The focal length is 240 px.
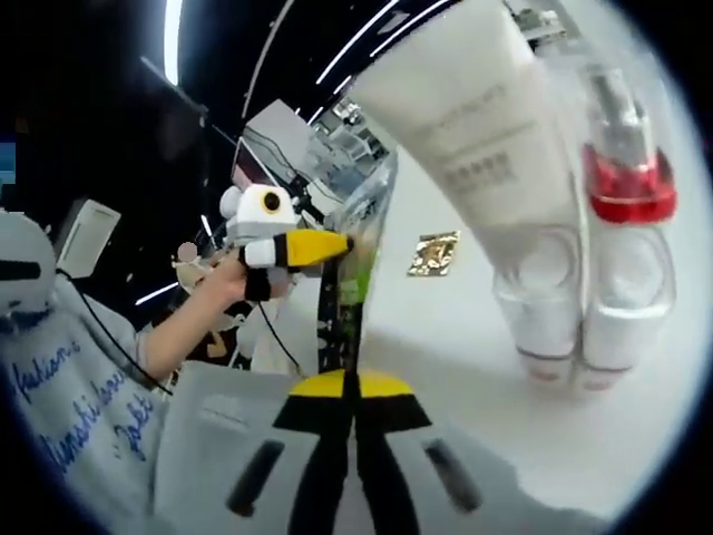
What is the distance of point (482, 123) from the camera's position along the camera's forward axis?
0.161ft

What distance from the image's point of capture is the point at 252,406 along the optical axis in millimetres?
217

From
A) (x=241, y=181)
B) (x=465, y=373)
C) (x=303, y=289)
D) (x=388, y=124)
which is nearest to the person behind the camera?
(x=388, y=124)

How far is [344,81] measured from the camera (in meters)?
4.16

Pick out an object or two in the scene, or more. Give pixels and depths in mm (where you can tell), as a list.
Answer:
- red-collared bottle (630, 185)
- white tube (479, 123): 49 mm
- clear pouch (354, 262)
- white tabletop (468, 367): 158 mm

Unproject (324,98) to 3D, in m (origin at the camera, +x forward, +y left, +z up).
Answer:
(4.421, 0.690, 3.920)

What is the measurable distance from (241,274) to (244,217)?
0.07 metres

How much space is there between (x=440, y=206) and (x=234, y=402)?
38.4 centimetres

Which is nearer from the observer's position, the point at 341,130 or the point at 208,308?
the point at 208,308

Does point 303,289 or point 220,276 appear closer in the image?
point 220,276

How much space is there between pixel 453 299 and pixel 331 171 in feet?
13.61

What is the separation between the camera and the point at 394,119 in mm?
63

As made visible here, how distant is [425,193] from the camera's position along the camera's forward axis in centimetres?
39.2

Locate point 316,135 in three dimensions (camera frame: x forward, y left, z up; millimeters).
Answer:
(3605, 653, 2291)

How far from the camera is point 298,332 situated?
415 mm

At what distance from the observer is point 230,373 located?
251 millimetres

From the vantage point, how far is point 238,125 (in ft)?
12.00

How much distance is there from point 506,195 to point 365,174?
3.81 meters
